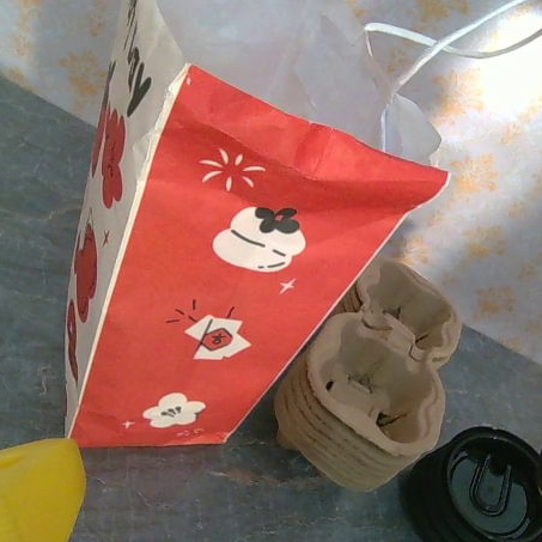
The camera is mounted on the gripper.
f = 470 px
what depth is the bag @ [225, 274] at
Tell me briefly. Looks like 21.4 cm.
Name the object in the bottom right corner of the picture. A black plastic cup lid
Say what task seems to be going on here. The gripper seems to be handling or packing takeaway items such as a paper bag, cup carriers and lids, though the exact step isn't clear.
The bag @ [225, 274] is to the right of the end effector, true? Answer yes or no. no
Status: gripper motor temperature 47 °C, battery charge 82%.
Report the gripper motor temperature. 47 °C
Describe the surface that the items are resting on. The items are on a dark grey surface with a marbled, stone-like look.
